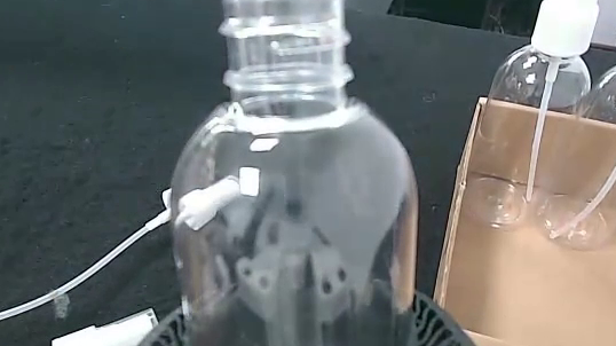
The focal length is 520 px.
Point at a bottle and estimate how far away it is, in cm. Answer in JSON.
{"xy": [546, 77], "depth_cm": 24.5}
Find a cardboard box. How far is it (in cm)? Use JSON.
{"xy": [592, 335], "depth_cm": 24.4}
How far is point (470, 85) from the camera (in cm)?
34.8
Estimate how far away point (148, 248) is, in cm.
26.0
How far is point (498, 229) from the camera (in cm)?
28.1
